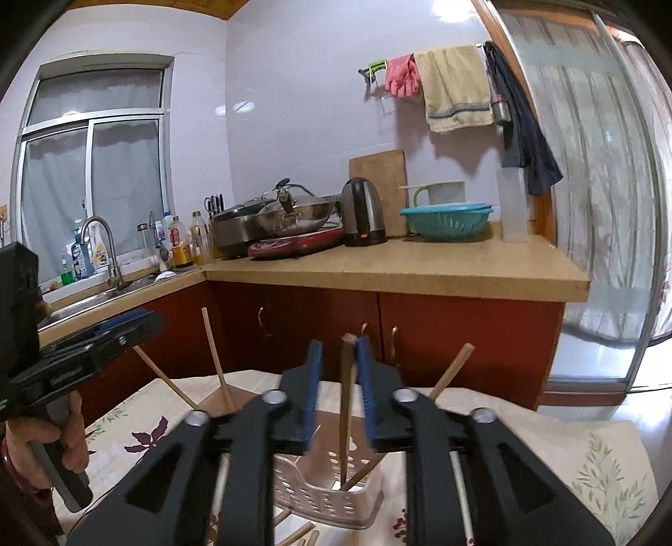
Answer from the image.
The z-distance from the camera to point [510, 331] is 38 cm.
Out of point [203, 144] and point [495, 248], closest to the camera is point [495, 248].
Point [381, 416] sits 7 cm from the camera.
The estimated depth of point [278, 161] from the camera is 129 cm.
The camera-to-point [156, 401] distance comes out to 43 cm.
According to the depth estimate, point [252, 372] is 57 cm from the camera.
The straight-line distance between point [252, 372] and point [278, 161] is 115 cm.
